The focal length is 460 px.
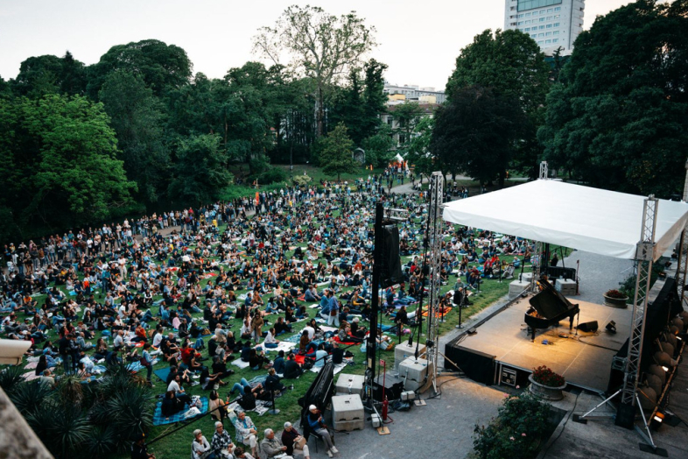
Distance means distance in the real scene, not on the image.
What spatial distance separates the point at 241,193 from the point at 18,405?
36.0 meters

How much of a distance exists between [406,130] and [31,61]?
157 ft

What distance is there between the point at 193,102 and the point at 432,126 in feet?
80.0

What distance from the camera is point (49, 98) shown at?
32.4 meters

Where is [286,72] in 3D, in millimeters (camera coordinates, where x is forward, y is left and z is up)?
(57691, 7276, 19920)

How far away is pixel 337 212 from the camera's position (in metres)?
36.8

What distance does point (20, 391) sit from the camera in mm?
8781

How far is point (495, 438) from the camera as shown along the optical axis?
816cm

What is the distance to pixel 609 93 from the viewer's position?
94.9ft

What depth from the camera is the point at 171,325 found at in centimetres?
1602

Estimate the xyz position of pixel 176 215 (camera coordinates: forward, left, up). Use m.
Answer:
(34.01, 12.54, 1.02)

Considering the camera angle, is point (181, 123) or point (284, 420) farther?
point (181, 123)

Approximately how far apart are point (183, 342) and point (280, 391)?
4.11 meters

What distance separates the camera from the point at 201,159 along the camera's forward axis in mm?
39386

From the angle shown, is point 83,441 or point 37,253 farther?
point 37,253

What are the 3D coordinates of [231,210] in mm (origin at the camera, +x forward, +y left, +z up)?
(34734, 8593, 1439)

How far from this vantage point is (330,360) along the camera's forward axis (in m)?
12.8

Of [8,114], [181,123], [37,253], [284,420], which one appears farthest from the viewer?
[181,123]

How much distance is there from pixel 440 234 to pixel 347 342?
533 cm

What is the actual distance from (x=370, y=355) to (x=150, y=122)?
119ft

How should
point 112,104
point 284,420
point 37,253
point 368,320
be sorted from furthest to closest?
point 112,104 → point 37,253 → point 368,320 → point 284,420

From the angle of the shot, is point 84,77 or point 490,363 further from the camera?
point 84,77

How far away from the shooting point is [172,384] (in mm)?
10543
